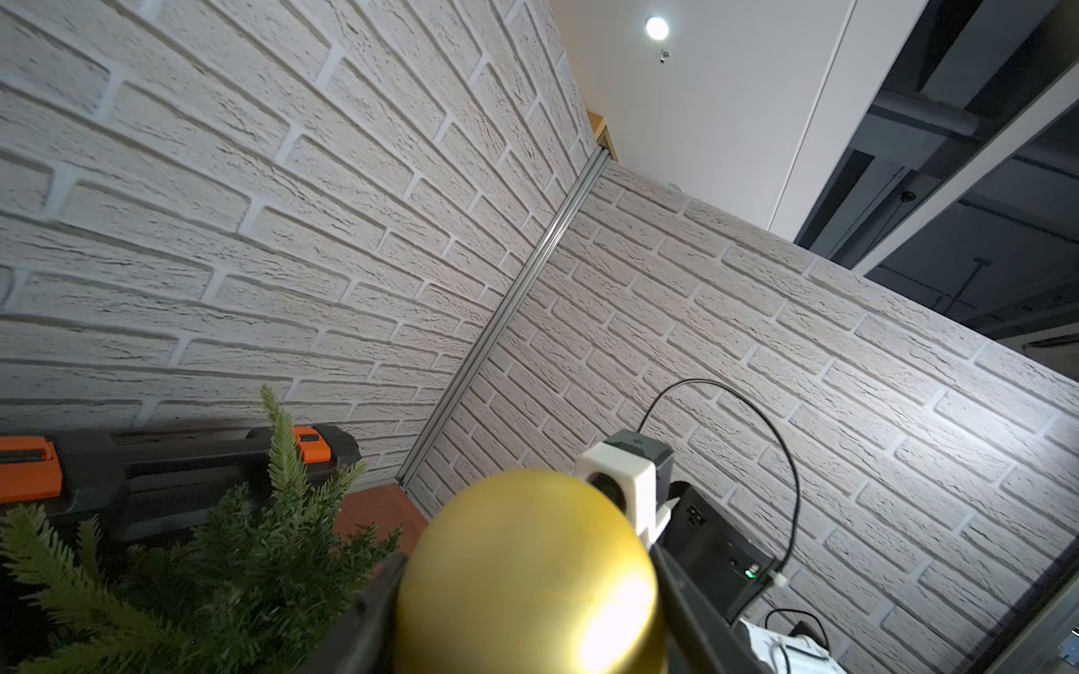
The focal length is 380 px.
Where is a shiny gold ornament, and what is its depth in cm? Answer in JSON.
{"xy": [530, 574], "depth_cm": 7.3}
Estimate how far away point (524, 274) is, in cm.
94.5
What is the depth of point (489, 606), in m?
0.07
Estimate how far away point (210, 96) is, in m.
0.36
